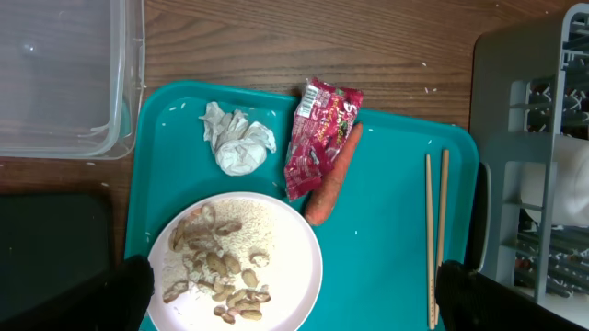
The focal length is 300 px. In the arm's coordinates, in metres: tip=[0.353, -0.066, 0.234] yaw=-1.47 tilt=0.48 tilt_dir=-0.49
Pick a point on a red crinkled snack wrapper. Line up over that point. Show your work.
Red crinkled snack wrapper: at (328, 108)
Where the gripper would land: (232, 183)
Gap right in the image ≈ 0.098 m
Gap up in the image ≈ 0.082 m
Image right, in the arm's axes = (cos(yaw), sin(yaw)) = (cos(-1.47), sin(-1.47)) = (0.101, -0.995)
Image up, in the arm's axes = (-sin(yaw), cos(yaw)) = (0.995, 0.101)
Move = gap right * image right + gap up * image up = 0.098 * (0.101, -0.995) + 0.082 * (0.995, 0.101) = (0.091, -0.089) m
Target = tip + move = (0.353, -0.066) + (0.091, -0.089) = (0.444, -0.155) m
Distance to move = sqrt(0.091^2 + (-0.089)^2) = 0.127 m
Lined up before the move (within 0.02 m)? 0.127 >= 0.02, so no
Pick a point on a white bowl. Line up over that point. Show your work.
White bowl: at (187, 313)
Where the gripper would land: (232, 183)
Gap right in the image ≈ -0.048 m
Gap up in the image ≈ -0.140 m
Image right, in the arm's axes = (cos(yaw), sin(yaw)) = (cos(-1.47), sin(-1.47)) = (0.101, -0.995)
Image up, in the arm's axes = (-sin(yaw), cos(yaw)) = (0.995, 0.101)
Move = gap right * image right + gap up * image up = -0.048 * (0.101, -0.995) + (-0.140) * (0.995, 0.101) = (-0.144, 0.034) m
Target = tip + move = (0.353, -0.066) + (-0.144, 0.034) = (0.209, -0.032) m
Distance to move = sqrt((-0.144)^2 + 0.034^2) = 0.148 m
Lined up before the move (within 0.02 m)? 0.148 >= 0.02, so no
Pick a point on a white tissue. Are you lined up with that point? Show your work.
White tissue: at (240, 141)
Where the gripper would land: (232, 183)
Gap right in the image ≈ 0.006 m
Gap up in the image ≈ 0.046 m
Image right, in the arm's axes = (cos(yaw), sin(yaw)) = (cos(-1.47), sin(-1.47)) = (0.101, -0.995)
Image up, in the arm's axes = (-sin(yaw), cos(yaw)) = (0.995, 0.101)
Move = gap right * image right + gap up * image up = 0.006 * (0.101, -0.995) + 0.046 * (0.995, 0.101) = (0.046, -0.001) m
Target = tip + move = (0.353, -0.066) + (0.046, -0.001) = (0.399, -0.067) m
Distance to move = sqrt(0.046^2 + (-0.001)^2) = 0.046 m
Lined up (within 0.02 m)? 0.046 >= 0.02, so no
